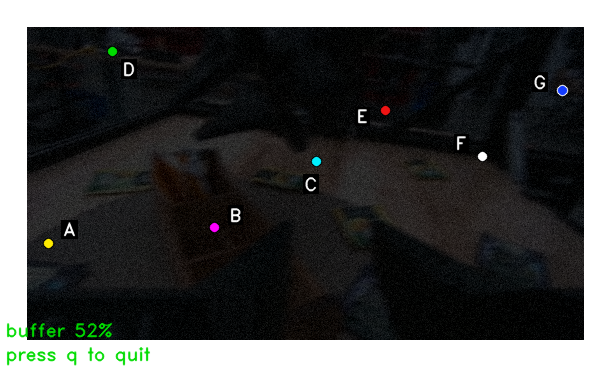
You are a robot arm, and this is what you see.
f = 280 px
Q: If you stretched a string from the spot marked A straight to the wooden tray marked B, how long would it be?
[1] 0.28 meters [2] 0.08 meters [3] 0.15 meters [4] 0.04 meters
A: 3
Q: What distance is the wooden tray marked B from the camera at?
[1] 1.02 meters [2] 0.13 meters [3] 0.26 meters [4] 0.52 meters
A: 3
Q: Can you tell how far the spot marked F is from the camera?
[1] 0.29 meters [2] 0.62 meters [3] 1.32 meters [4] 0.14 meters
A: 2
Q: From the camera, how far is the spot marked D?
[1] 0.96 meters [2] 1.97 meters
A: 2
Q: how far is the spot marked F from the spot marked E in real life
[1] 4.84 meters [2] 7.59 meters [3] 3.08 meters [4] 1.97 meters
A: 3
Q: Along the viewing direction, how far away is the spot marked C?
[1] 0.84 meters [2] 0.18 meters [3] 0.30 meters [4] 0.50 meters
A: 4
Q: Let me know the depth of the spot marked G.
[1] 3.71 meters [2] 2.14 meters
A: 1
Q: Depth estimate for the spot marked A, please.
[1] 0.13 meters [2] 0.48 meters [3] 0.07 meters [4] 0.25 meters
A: 4
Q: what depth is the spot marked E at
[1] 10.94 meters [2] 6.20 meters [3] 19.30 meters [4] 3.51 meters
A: 4
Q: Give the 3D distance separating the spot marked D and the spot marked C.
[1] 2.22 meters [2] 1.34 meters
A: 1
